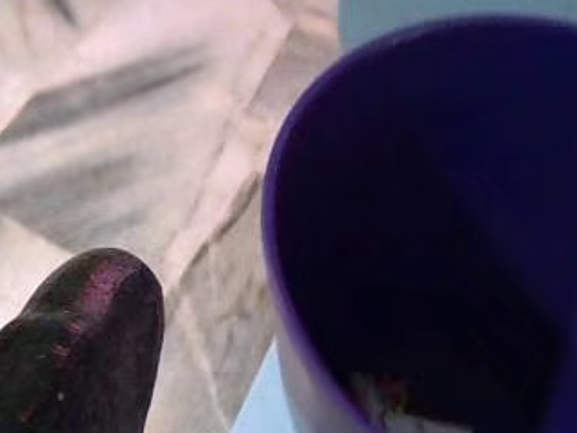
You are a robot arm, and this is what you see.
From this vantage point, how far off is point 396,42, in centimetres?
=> 35.3
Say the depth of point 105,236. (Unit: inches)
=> 38.8
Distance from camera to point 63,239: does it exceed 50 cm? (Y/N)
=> Y
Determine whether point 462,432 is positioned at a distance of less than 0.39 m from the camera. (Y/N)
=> N
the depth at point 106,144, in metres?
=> 1.083
